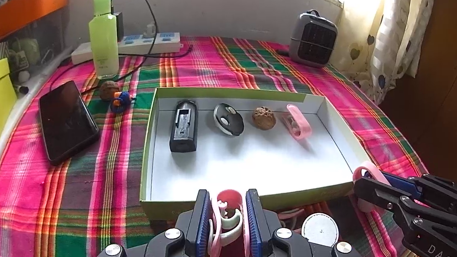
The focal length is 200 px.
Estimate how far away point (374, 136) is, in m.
0.286
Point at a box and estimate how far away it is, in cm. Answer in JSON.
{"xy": [292, 173], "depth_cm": 20.6}
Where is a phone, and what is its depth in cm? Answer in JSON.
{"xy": [68, 127], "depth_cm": 18.7}
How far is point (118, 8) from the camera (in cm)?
40.0
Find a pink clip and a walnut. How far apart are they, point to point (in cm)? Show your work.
Pink clip: pixel (295, 122), depth ≈ 23.9 cm
Walnut: pixel (263, 117), depth ≈ 22.9 cm
Offset in the image plane ≈ 4.4 cm
Depth offset = 23.9 - 22.9 = 1.0 cm
Total distance = √(offset in the image plane² + depth offset²) = √(4.4² + 1.0²) = 4.5 cm
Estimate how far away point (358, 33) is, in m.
0.541
